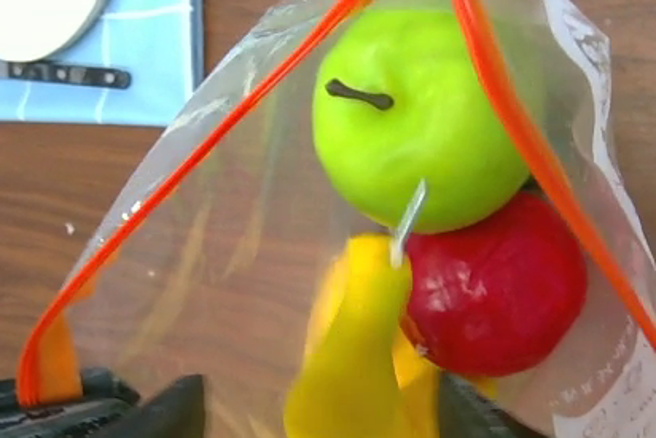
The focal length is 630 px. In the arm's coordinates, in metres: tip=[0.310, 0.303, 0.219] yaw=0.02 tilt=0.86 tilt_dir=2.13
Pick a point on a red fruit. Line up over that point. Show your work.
Red fruit: at (500, 282)
Going straight down, the gripper lands at: (443, 329)
Offset right in the picture ≈ 0.017 m
Offset up in the picture ≈ 0.018 m
Picture right, in the arm's axes = (cos(yaw), sin(yaw)) = (cos(0.02), sin(0.02)) = (1.000, 0.020)
Picture up, in the arm's axes = (-sin(yaw), cos(yaw)) = (-0.020, 1.000)
Move = offset right · picture right + offset up · picture up = 0.017 · (1.000, 0.020) + 0.018 · (-0.020, 1.000) = (0.017, 0.018) m
New position = tip + move = (0.310, 0.303) + (0.017, 0.018) = (0.327, 0.321) m
Length of the move = √(0.017² + 0.018²) = 0.025 m
Lined up before moving (within 0.02 m)? 0.025 ≥ 0.02, so no
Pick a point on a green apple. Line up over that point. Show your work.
Green apple: at (402, 110)
Going straight down, the gripper lands at: (443, 329)
Offset right in the picture ≈ -0.006 m
Offset up in the picture ≈ 0.072 m
Picture right, in the arm's axes = (cos(yaw), sin(yaw)) = (cos(0.02), sin(0.02)) = (1.000, 0.020)
Picture up, in the arm's axes = (-sin(yaw), cos(yaw)) = (-0.020, 1.000)
Move = offset right · picture right + offset up · picture up = -0.006 · (1.000, 0.020) + 0.072 · (-0.020, 1.000) = (-0.007, 0.072) m
New position = tip + move = (0.310, 0.303) + (-0.007, 0.072) = (0.303, 0.375) m
Length of the move = √((-0.007)² + 0.072²) = 0.072 m
Lined up before moving (within 0.02 m)? 0.072 ≥ 0.02, so no
